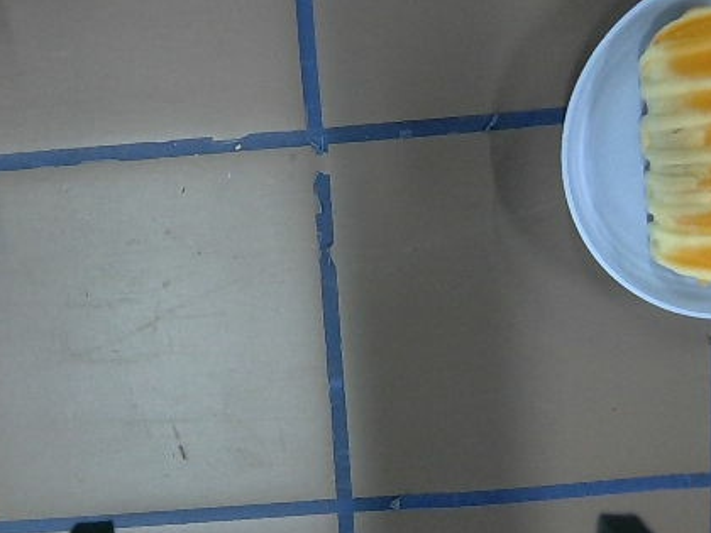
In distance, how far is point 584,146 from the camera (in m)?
0.48

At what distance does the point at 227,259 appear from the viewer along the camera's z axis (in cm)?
49.1

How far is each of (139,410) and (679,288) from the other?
1.140 feet

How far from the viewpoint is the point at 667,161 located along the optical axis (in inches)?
17.86

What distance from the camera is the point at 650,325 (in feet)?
1.67

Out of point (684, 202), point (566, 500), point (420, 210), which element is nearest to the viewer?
point (684, 202)

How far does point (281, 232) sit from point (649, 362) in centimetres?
24.7

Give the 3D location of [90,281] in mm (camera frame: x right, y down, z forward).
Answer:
(-169, 10, 489)

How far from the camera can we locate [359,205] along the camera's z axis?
48.8cm

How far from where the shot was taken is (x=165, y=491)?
1.702 ft

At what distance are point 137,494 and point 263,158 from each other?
0.24 metres

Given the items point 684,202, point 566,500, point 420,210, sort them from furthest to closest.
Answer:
1. point 566,500
2. point 420,210
3. point 684,202

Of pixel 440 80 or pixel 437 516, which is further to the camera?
pixel 437 516

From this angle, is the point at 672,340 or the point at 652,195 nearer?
the point at 652,195

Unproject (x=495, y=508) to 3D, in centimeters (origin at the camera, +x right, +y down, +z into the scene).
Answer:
(9.2, 16.0, 53.0)

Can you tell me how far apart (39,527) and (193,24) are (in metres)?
0.35

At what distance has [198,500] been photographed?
20.51 inches

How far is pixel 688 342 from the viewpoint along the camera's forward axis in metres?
0.51

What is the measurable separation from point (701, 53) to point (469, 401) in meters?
0.24

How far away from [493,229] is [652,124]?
0.352ft

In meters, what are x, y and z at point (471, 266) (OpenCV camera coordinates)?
(0.072, 0.000, 0.498)

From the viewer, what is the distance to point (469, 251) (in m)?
0.50

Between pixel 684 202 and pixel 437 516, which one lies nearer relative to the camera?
pixel 684 202
